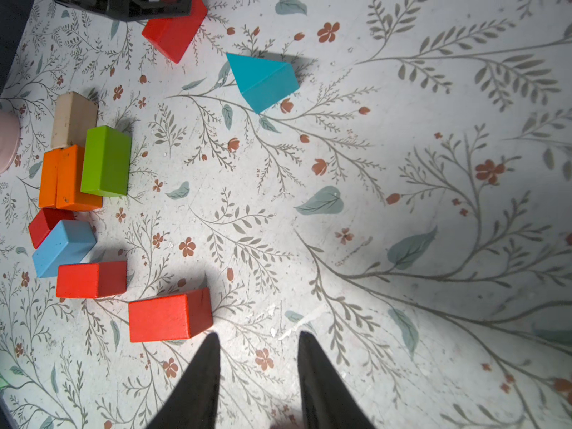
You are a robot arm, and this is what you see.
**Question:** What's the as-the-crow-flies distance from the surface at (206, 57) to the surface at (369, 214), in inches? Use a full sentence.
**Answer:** The vector from the surface at (206, 57) to the surface at (369, 214) has a length of 7.9 inches.

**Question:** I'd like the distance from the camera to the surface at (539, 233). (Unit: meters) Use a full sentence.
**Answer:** The camera sees the surface at (539, 233) at a depth of 0.143 meters.

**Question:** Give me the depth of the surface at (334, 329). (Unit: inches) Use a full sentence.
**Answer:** The estimated depth of the surface at (334, 329) from the camera is 6.5 inches.

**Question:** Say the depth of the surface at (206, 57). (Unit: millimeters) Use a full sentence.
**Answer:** In camera coordinates, the surface at (206, 57) has a depth of 223 millimeters.

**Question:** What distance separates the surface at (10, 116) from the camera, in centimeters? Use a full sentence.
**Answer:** Measured from the camera, the surface at (10, 116) is 30.9 centimeters away.

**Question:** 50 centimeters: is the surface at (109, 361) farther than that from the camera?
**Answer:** nope

